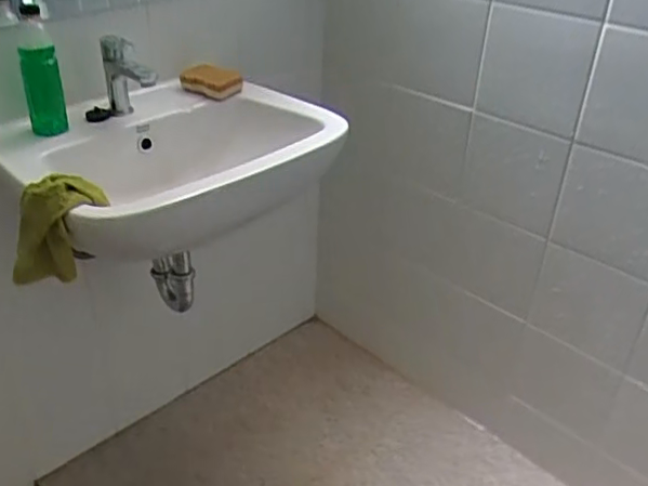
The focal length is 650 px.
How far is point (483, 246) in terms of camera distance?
133.2 cm

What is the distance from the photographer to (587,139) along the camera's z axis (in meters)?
1.146

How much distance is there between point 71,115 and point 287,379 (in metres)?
0.898

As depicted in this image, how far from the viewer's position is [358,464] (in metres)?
1.458

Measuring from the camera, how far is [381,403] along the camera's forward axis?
160.7cm

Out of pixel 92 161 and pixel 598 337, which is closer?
pixel 92 161

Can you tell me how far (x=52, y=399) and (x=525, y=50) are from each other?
3.830 feet

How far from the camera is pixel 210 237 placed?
0.959m

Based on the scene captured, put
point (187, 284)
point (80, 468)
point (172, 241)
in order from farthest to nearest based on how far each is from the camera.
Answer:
point (80, 468) > point (187, 284) > point (172, 241)

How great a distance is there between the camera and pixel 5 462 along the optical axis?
1.346m

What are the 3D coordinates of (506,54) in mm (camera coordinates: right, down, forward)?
(326, -337, 1198)

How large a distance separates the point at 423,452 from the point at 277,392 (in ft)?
1.237

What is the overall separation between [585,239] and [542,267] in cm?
11.0

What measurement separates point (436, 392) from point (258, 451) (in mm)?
448

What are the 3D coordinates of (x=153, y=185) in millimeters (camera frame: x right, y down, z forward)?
(-297, -100, 1120)

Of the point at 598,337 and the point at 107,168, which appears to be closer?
the point at 107,168

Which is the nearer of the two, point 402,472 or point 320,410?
point 402,472

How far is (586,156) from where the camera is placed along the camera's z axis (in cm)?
115.6

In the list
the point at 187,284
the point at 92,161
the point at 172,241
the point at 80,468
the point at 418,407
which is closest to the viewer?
the point at 172,241

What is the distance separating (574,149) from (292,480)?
0.876m

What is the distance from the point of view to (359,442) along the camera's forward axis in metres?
1.512

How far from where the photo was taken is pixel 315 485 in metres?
1.411

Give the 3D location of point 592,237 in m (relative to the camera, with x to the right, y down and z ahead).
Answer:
(0.474, -0.010, 1.199)
